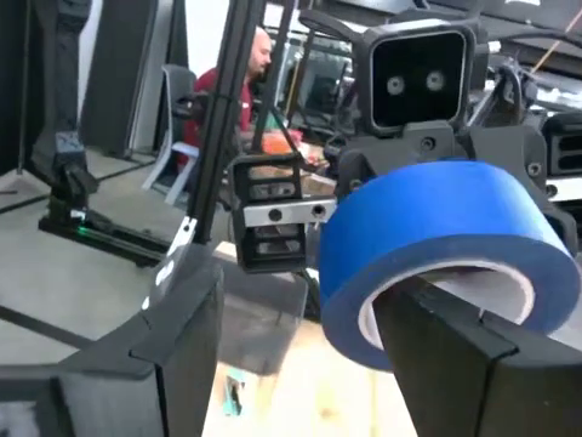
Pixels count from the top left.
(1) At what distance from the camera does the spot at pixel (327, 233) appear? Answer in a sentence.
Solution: The z-distance from the camera to the spot at pixel (327, 233) is 0.11 m.
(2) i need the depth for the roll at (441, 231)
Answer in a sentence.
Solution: The camera is separated from the roll at (441, 231) by 0.09 m.
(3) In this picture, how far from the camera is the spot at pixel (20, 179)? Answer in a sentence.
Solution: The distance from the camera to the spot at pixel (20, 179) is 3.12 m.
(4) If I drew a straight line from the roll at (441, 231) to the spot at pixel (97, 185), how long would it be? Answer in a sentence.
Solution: The spot at pixel (97, 185) lies at a distance from the roll at (441, 231) of about 0.70 m.
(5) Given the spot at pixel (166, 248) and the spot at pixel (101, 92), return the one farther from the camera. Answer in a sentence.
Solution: Of the spot at pixel (166, 248) and the spot at pixel (101, 92), the one sitting further away is the spot at pixel (101, 92).
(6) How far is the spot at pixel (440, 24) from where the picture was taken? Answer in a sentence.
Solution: The image puts the spot at pixel (440, 24) at a depth of 0.18 m.
